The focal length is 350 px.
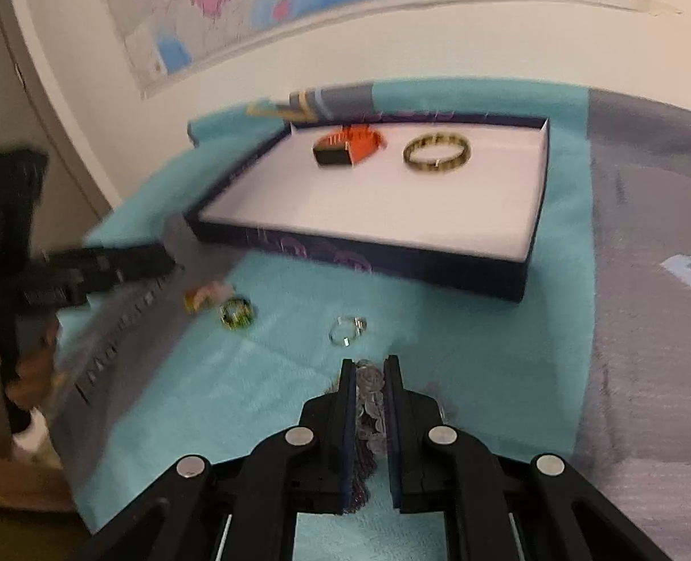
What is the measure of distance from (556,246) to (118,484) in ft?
1.05

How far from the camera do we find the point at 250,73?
1.576ft

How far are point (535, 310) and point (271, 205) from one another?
247 mm

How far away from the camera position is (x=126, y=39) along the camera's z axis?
0.54m

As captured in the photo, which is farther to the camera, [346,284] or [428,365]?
[346,284]

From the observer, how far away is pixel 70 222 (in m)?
1.11

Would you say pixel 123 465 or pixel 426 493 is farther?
pixel 123 465

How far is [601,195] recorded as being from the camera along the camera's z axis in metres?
0.20

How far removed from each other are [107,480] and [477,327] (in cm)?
25.3

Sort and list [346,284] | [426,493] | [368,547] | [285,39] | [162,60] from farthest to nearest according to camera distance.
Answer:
[162,60] → [285,39] → [346,284] → [368,547] → [426,493]

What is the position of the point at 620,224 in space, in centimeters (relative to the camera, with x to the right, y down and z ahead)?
(18.5, -3.9, 18.1)

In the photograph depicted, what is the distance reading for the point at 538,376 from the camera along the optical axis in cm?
14.1

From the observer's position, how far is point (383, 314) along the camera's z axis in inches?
7.76

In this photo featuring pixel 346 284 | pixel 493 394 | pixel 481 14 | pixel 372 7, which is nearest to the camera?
pixel 493 394

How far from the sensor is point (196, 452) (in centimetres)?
16.8

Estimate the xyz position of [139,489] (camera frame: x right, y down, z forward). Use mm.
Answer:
(-127, 125, 156)

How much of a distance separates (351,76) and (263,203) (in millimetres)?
225

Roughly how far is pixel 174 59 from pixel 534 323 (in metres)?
0.74

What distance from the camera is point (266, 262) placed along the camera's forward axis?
26.5 cm

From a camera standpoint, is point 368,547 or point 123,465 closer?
point 368,547

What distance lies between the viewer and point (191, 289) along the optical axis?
274 mm

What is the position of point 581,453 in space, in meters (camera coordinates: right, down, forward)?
(0.098, 0.073, 0.108)

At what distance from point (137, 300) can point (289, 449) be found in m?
0.29
